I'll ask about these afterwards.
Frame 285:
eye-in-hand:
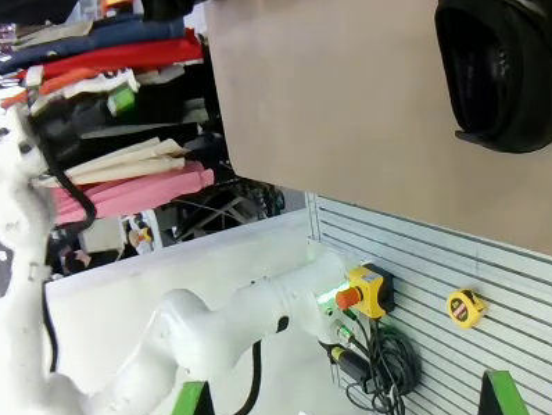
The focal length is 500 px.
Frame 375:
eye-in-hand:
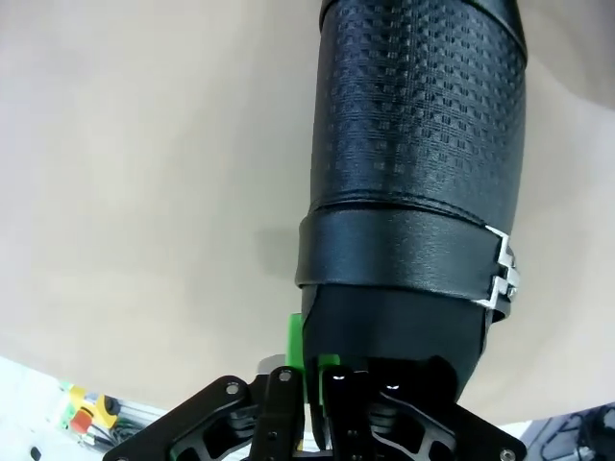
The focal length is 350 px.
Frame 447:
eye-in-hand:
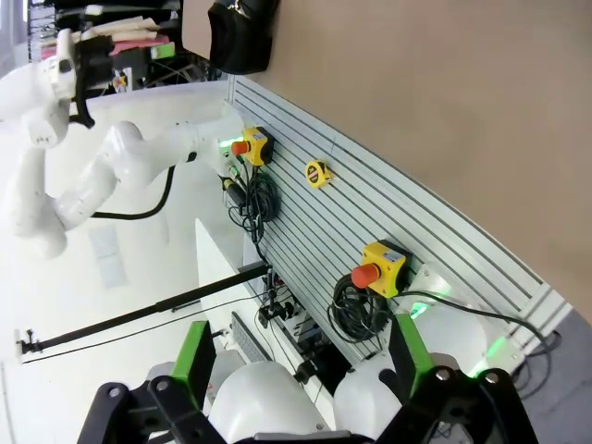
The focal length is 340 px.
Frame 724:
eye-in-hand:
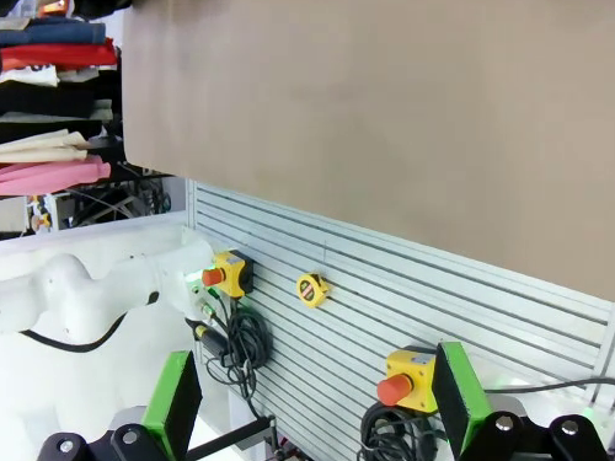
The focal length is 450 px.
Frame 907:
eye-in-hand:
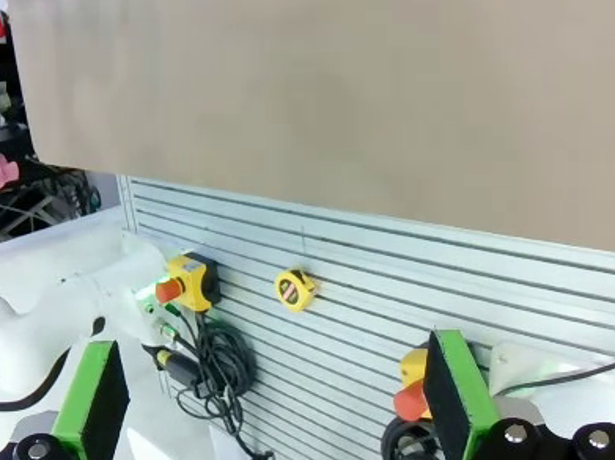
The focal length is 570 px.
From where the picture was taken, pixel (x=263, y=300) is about 90.4 cm away.
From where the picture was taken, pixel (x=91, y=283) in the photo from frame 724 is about 85.8 cm away.
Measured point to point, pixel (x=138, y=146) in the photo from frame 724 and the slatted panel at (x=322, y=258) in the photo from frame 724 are 53.3 cm apart.
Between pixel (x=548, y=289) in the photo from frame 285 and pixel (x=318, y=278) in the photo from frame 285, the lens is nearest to pixel (x=548, y=289) in the photo from frame 285.
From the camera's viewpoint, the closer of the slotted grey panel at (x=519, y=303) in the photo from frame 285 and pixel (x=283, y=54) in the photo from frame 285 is the slotted grey panel at (x=519, y=303) in the photo from frame 285.
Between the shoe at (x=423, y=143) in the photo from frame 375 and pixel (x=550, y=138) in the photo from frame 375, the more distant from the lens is pixel (x=550, y=138) in the photo from frame 375.
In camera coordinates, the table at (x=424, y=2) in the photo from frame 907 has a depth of 40.4 cm.
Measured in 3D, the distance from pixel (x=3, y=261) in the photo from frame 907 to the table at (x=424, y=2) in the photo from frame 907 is 192.2 cm.
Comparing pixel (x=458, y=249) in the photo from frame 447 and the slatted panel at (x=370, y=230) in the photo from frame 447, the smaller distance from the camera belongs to pixel (x=458, y=249) in the photo from frame 447.
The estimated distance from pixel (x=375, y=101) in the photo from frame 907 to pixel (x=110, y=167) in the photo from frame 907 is 51.2 cm.
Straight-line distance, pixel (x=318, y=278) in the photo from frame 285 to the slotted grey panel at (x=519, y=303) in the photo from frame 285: 46.4 cm.
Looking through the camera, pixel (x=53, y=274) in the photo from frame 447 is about 178.6 cm away.
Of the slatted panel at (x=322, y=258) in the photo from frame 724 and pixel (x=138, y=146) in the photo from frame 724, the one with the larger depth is pixel (x=138, y=146) in the photo from frame 724.
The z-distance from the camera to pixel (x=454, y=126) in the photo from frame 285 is 49.6 cm.
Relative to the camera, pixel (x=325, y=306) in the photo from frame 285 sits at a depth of 100.3 cm.
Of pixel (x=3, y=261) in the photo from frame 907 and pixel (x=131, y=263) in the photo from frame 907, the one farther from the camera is pixel (x=3, y=261) in the photo from frame 907.
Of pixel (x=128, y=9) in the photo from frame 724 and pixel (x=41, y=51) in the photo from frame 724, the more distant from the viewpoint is pixel (x=41, y=51) in the photo from frame 724.
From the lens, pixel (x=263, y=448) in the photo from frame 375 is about 7.7 cm away.
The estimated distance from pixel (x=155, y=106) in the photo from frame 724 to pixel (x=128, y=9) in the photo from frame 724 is 30.8 cm.
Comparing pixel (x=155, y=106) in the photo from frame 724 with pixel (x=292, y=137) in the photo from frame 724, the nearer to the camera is pixel (x=292, y=137) in the photo from frame 724.
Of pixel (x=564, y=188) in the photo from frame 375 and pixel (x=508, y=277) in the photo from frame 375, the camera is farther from pixel (x=564, y=188) in the photo from frame 375.
